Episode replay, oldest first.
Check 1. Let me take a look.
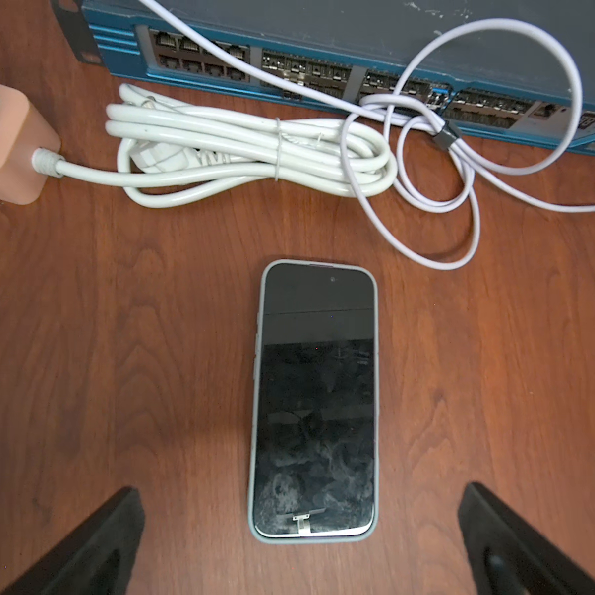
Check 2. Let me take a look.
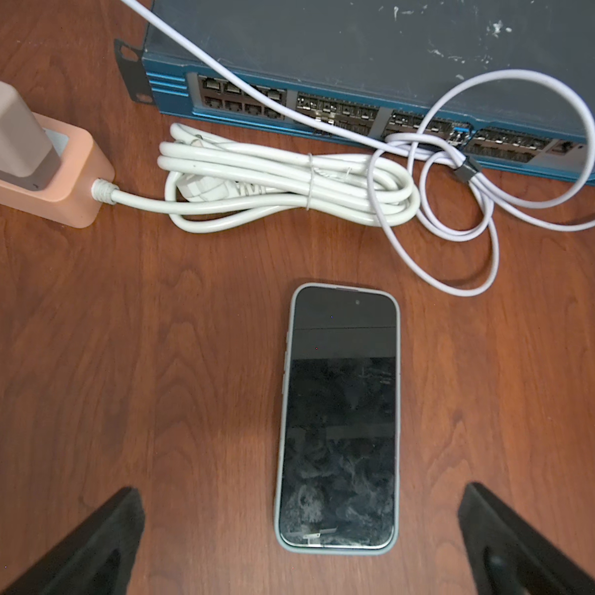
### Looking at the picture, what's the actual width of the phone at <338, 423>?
The real width of the phone at <338, 423> is roughly 7.4 centimetres.

